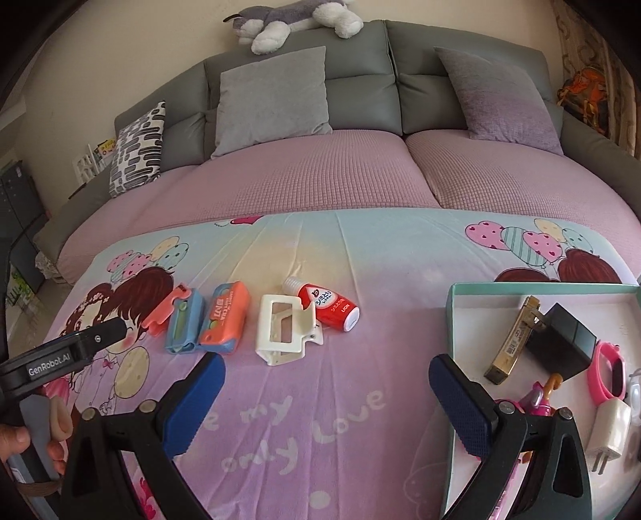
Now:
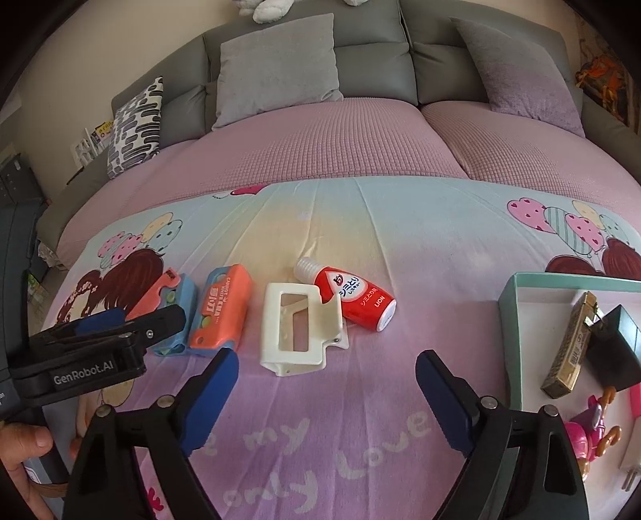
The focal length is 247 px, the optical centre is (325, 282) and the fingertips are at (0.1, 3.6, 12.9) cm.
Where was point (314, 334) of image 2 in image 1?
[296, 331]
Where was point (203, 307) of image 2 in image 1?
[211, 314]
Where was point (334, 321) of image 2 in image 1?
[310, 322]
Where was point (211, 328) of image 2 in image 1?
[217, 329]
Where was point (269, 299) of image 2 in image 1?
[263, 307]
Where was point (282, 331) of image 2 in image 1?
[272, 331]
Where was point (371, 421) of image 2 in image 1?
[339, 397]
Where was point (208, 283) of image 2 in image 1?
[215, 296]
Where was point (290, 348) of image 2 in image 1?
[278, 341]
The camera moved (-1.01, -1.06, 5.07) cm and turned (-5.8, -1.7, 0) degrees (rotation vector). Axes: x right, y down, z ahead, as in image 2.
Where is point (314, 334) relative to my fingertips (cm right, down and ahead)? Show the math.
Match in image 1: (296, 331)
Lens distortion: small
Without the rotation = (296, 331) rotated by (5.8, 1.7, 0) degrees = (304, 305)
Disparity in y = 305 - 334 = -29 px
Pixels from centre = 305 - 282 = 23 px
Depth = (focal length * move down - pixels from centre * move ahead) / disparity = (247 * (-1.06) - 23 * 5.07) / (-29) = (-261.82 - 116.61) / (-29) = -378.43 / (-29) = 13.0 cm
Right of the camera = (x - centre x) * depth / focal length = (314 - 325) * 13.0 / 247 = -0.6 cm
Down from the camera = (y - centre y) * depth / focal length = (334 - 282) * 13.0 / 247 = 2.7 cm
From the fingertips = (right, down, depth) - fingertips = (-0.6, 2.7, 13.0) - (0.1, 3.6, 12.9) = (-0.7, -0.9, 0.1) cm
Between the fingers? yes
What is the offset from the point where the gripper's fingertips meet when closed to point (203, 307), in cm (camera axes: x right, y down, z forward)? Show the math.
Match in image 1: (211, 314)
Lens distortion: small
Without the rotation = (211, 314) rotated by (5.8, 1.7, 0) degrees = (221, 289)
Disparity in x = 221 - 203 = 18 px
Pixels from centre = 221 - 325 = -104 px
Depth = (focal length * move right - pixels from centre * move ahead) / disparity = (247 * (-1.01) - (-104) * 5.07) / 18 = (-249.47 - (-527.28)) / 18 = 277.81 / 18 = 15.4 cm
Right of the camera: about -8.3 cm
Down from the camera: about 1.7 cm
From the fingertips = (right, down, depth) - fingertips = (-8.3, 1.7, 15.4) - (0.1, 3.6, 12.9) = (-8.4, -1.9, 2.5) cm
Between the fingers? no
